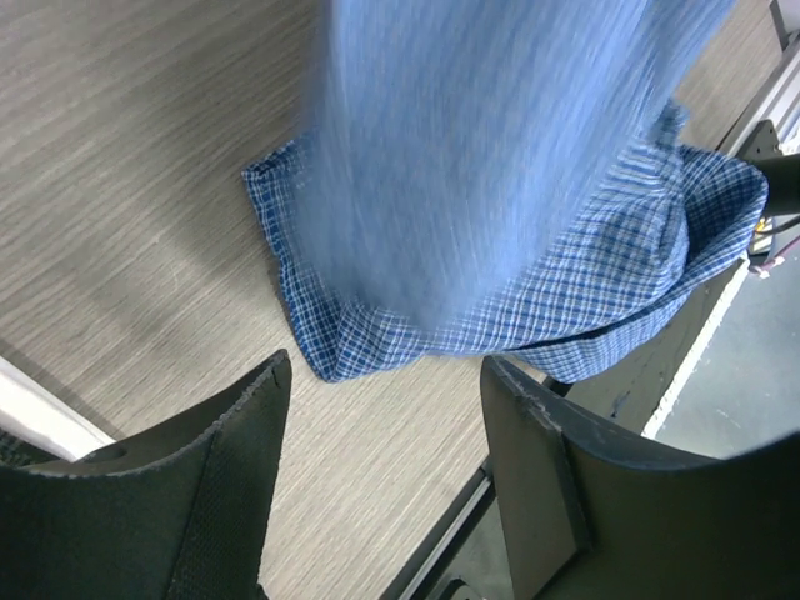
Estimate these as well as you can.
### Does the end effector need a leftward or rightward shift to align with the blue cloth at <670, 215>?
right

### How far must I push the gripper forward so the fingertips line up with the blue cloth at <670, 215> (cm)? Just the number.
14.6

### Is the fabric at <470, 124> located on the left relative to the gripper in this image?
no

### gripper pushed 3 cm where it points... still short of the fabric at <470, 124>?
yes

